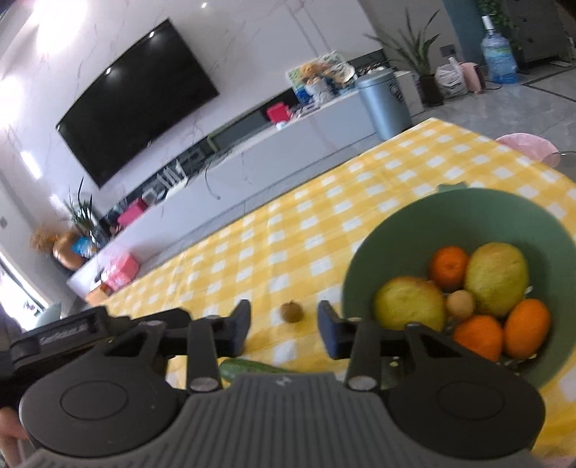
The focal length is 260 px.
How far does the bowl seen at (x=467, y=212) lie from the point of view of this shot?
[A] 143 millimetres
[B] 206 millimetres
[B] 206 millimetres

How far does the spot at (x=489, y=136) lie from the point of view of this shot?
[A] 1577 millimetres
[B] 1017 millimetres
[B] 1017 millimetres

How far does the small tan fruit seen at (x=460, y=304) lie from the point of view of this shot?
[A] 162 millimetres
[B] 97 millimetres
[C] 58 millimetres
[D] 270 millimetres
[A] 162 millimetres

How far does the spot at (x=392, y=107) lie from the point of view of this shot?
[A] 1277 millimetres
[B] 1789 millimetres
[A] 1277 millimetres

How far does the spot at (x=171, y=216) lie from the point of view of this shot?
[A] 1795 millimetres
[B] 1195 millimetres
[A] 1795 millimetres

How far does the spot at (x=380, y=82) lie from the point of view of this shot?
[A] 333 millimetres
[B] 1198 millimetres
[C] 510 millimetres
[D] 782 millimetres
[B] 1198 millimetres

